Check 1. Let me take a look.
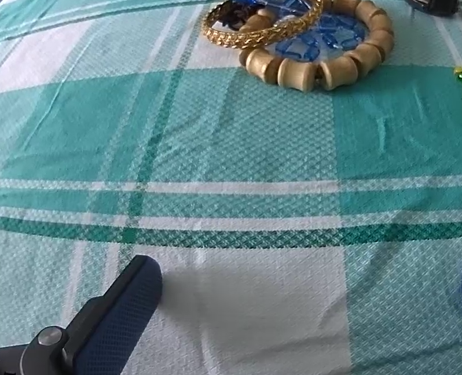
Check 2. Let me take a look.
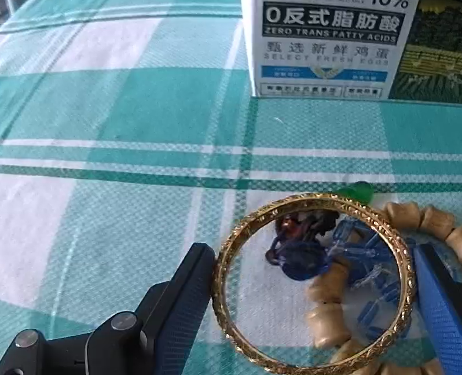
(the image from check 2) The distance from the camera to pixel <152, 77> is 234 millimeters.
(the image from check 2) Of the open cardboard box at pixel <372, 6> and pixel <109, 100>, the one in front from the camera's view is the open cardboard box at pixel <372, 6>.
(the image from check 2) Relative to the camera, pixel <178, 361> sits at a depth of 84 millimeters.
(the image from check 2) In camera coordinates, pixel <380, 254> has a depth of 132 millimeters.
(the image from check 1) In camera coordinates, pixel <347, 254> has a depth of 114 millimeters.
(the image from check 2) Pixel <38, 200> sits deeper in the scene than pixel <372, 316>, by 51 millimeters.
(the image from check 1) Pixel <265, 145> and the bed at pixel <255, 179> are 17 millimeters apart.
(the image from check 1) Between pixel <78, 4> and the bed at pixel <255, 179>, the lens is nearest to the bed at pixel <255, 179>.
